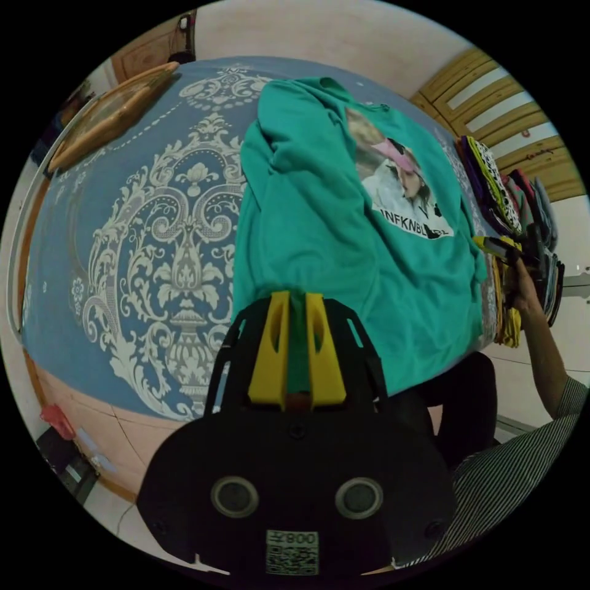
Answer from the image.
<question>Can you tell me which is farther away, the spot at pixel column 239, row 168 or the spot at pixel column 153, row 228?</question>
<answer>spot at pixel column 239, row 168</answer>
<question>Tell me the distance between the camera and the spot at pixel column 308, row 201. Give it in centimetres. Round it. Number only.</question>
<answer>24</answer>
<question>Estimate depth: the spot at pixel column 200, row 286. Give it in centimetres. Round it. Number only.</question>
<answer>22</answer>
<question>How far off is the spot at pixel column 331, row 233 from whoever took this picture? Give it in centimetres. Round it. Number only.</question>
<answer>25</answer>
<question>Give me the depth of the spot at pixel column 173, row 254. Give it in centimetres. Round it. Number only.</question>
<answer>21</answer>
